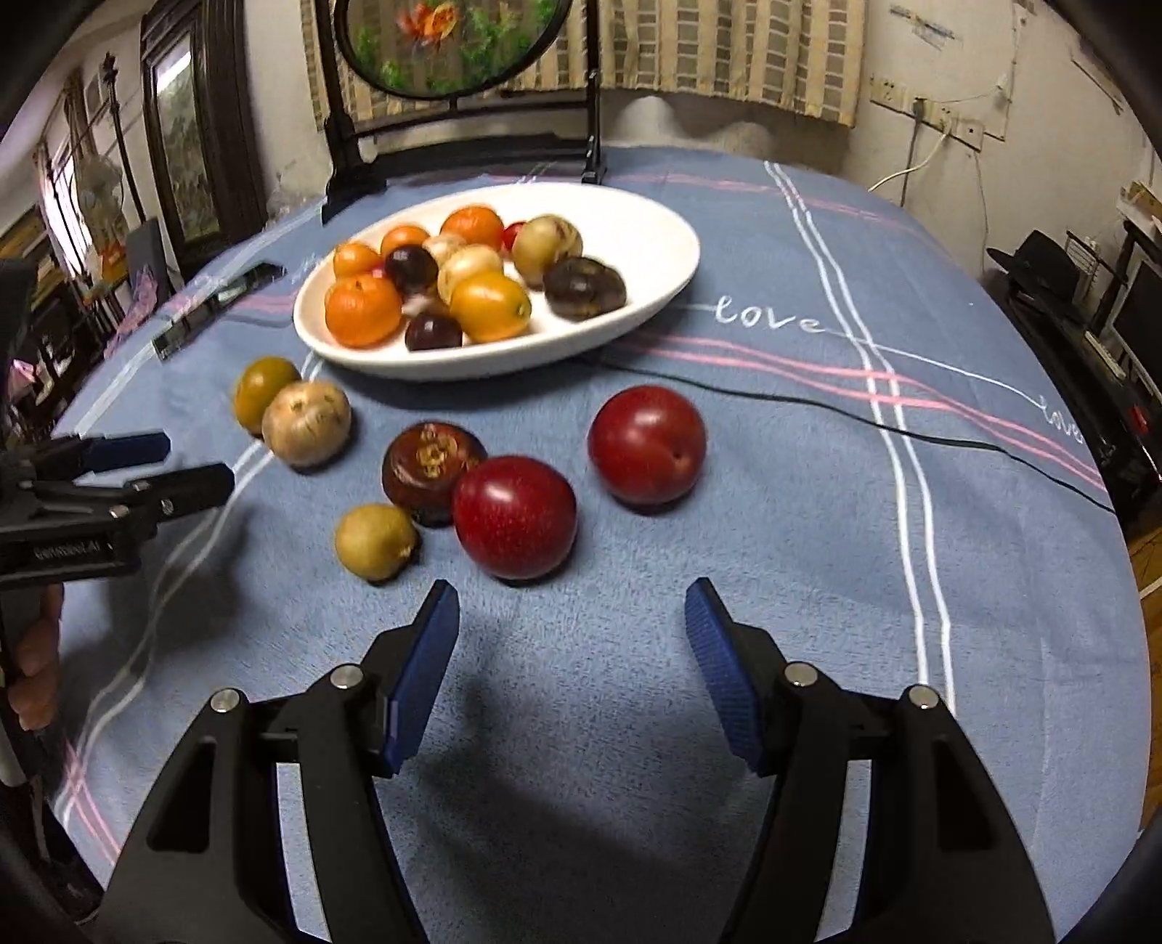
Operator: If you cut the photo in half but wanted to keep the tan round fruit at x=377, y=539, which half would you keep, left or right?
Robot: Left.
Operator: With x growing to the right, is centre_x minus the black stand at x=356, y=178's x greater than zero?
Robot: Yes.
